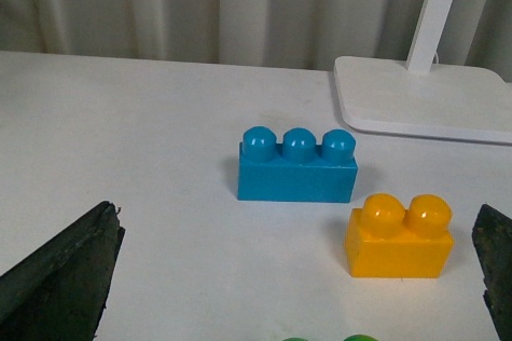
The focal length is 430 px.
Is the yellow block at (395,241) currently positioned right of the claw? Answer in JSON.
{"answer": true}
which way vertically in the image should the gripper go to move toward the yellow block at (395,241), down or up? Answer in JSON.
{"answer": "down"}
